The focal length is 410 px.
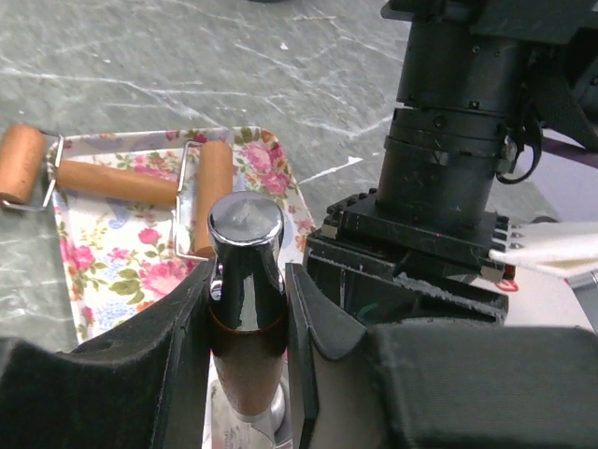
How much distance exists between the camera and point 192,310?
0.098 meters

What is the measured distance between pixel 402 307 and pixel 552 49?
13.6 centimetres

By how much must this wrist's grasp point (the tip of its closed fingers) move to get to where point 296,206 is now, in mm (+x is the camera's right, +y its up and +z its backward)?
(14, 36, -246)

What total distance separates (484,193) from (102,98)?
1.092 ft

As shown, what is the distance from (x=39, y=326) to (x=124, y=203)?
112mm

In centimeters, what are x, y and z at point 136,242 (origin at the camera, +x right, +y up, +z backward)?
(-13.0, -1.5, -31.5)

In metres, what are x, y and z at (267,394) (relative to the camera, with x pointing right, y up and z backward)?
(-0.012, -0.064, -0.153)

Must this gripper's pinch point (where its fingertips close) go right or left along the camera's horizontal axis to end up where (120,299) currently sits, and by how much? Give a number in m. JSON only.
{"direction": "left", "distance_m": 0.116}

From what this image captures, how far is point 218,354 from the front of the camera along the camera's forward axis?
130 millimetres

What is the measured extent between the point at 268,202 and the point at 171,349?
45 mm

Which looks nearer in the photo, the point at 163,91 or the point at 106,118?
the point at 106,118

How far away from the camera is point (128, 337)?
3.12 inches

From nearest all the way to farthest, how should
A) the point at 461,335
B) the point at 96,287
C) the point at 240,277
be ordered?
the point at 461,335, the point at 240,277, the point at 96,287

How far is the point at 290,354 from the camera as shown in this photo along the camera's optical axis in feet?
0.372

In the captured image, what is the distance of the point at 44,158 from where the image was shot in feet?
0.988

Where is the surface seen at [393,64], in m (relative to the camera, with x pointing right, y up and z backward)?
(0.138, 0.236, -0.605)

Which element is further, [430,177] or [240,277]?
[430,177]

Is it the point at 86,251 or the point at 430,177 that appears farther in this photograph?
the point at 86,251

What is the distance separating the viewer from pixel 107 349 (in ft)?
0.229

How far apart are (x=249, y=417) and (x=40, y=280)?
0.665 ft

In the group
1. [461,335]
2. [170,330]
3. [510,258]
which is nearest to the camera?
[461,335]

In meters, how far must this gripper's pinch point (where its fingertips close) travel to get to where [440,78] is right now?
0.126

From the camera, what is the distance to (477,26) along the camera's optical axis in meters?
0.168

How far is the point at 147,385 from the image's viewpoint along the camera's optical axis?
0.061 meters

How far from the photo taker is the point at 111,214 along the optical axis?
316mm

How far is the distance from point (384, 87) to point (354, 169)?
0.560 feet

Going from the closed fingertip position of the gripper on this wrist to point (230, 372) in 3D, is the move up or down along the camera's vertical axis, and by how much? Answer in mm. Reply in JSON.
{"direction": "down", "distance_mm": 32}
